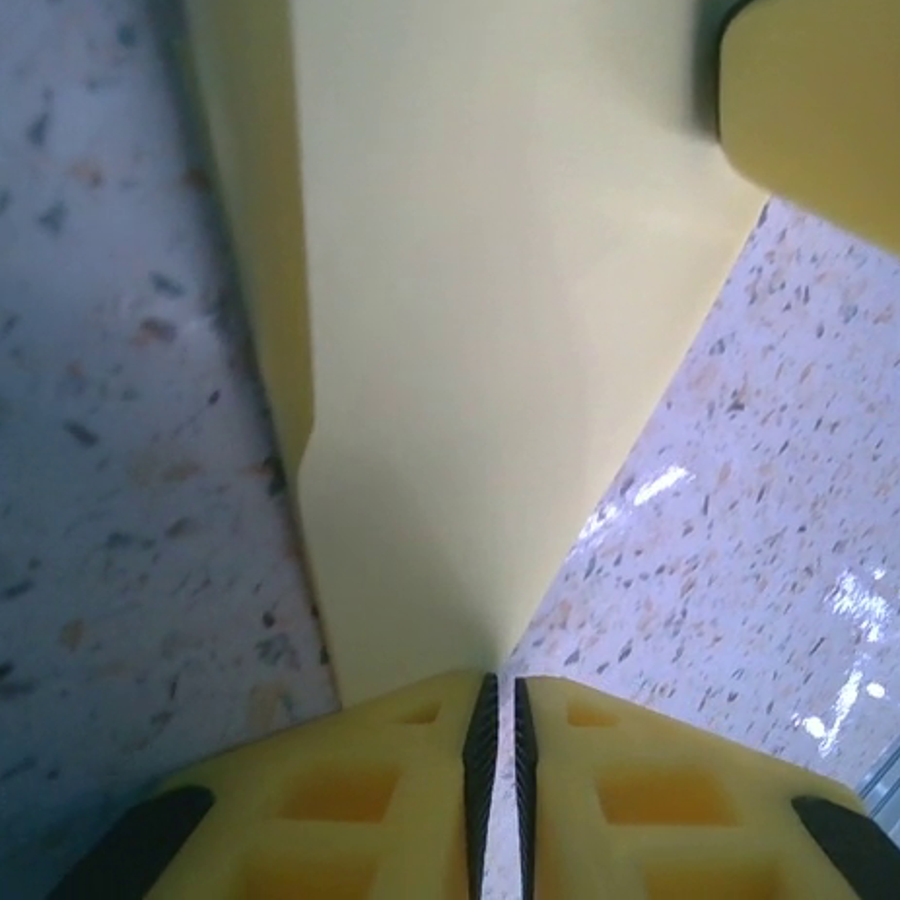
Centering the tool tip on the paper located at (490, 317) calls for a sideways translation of 0.1 cm left.
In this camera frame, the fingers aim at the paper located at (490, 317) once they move up.
